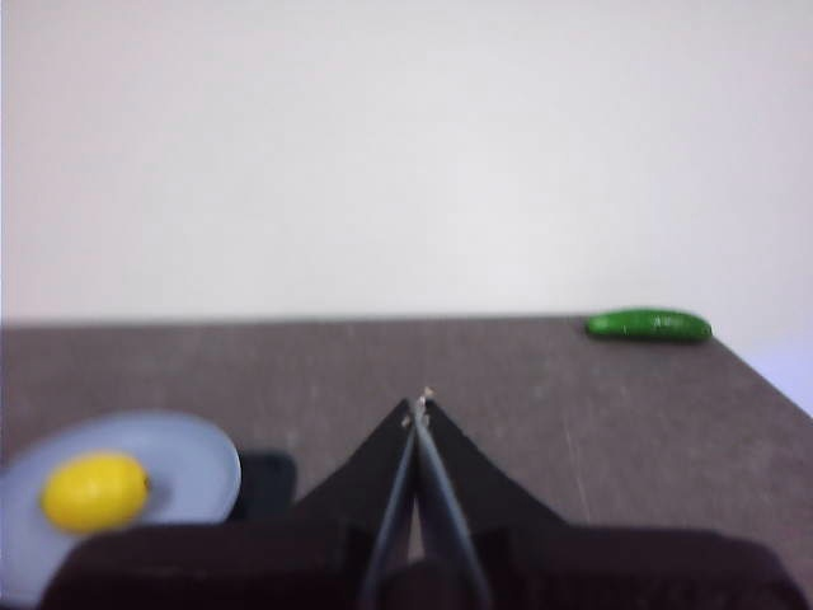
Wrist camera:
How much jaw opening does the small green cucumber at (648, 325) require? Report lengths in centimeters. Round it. Approximately 5 cm.
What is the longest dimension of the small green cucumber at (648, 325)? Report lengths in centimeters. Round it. Estimated 16 cm.
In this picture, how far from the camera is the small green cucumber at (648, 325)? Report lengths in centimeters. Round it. It's 78 cm away.
